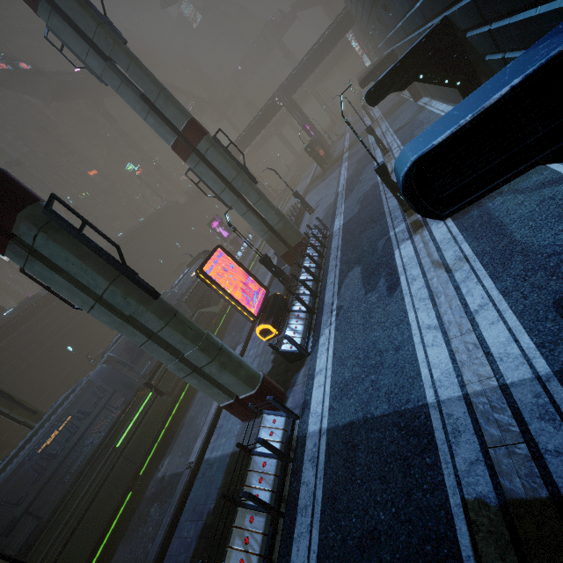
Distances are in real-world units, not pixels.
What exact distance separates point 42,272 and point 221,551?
890cm

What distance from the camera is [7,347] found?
27.0m

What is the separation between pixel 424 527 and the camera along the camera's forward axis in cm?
473

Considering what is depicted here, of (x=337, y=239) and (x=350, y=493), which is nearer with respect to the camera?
(x=350, y=493)

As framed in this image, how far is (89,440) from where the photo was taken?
632 inches

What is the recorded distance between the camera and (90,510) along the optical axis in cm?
1297

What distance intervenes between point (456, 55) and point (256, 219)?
1173cm

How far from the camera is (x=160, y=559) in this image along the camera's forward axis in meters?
9.80

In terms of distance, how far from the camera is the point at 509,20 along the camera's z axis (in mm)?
7211

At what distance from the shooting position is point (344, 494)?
19.9 feet

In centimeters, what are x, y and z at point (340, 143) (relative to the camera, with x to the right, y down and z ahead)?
(924, -2143, 4381)

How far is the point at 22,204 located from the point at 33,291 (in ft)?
232

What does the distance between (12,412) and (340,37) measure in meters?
51.6

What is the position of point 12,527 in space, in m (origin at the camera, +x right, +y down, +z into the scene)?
(-11.25, 10.29, 11.78)

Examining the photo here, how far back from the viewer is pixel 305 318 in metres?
12.1

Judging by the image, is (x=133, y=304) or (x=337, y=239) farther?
(x=337, y=239)

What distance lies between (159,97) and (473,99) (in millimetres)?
16490

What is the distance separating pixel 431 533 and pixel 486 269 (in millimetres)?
6067

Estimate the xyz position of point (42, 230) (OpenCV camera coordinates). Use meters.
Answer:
(-5.88, -1.27, 6.93)

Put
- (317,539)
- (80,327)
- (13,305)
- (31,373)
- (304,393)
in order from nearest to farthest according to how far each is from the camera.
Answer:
(317,539) → (304,393) → (31,373) → (80,327) → (13,305)

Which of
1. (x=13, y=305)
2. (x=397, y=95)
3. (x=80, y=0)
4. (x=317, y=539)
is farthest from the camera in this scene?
(x=13, y=305)

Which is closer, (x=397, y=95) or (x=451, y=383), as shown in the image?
(x=451, y=383)

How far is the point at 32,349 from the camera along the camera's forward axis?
28.3 m
